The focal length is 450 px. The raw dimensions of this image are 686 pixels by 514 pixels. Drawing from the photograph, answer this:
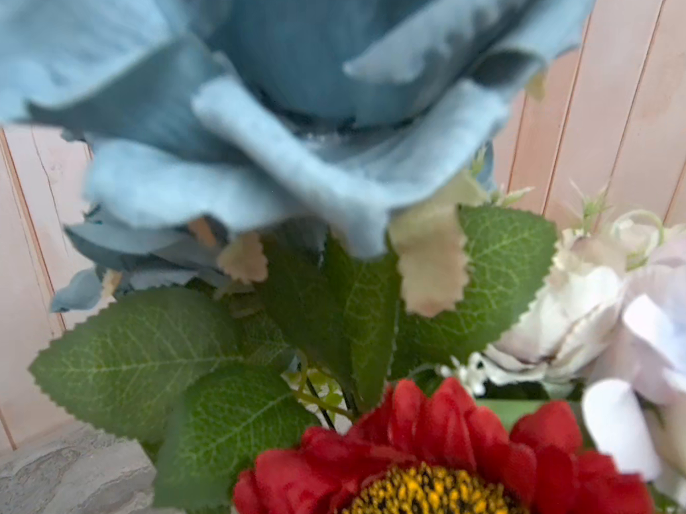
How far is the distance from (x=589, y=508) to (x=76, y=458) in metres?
0.517

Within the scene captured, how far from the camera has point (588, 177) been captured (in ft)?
1.781

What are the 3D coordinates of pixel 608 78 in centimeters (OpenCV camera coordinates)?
(30.1, -18.7, 50.6)

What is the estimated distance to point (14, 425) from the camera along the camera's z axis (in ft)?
1.570

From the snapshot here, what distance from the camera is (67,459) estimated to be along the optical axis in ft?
1.468

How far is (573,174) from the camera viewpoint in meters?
0.555

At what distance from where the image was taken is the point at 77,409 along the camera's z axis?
93mm

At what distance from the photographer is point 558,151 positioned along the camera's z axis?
0.561 meters

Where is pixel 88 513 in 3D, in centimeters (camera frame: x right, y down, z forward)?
(-22.8, 21.6, 39.6)

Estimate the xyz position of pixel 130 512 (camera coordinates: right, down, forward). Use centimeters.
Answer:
(-19.2, 21.7, 39.7)

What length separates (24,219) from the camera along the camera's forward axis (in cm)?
44.3

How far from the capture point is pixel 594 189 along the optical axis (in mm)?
541

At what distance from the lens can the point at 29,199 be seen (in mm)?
443
